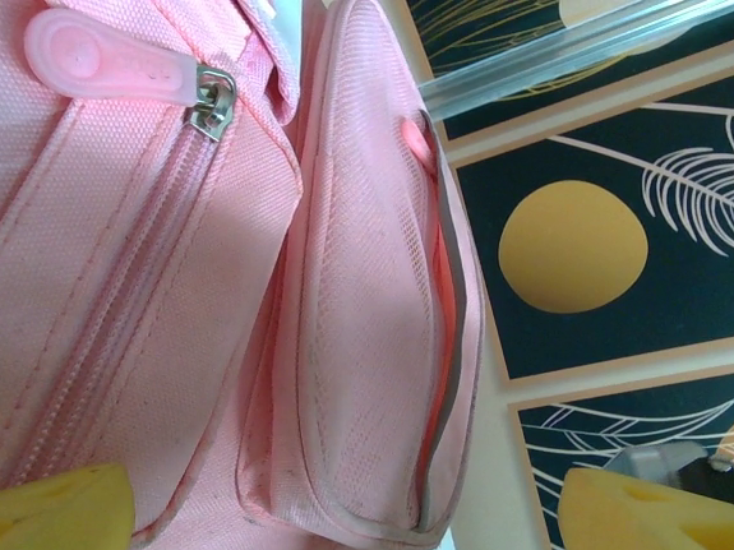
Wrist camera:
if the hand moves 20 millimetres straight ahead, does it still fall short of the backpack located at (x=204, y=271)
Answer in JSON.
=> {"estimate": true}
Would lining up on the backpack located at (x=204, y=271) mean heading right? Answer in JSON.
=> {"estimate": false}
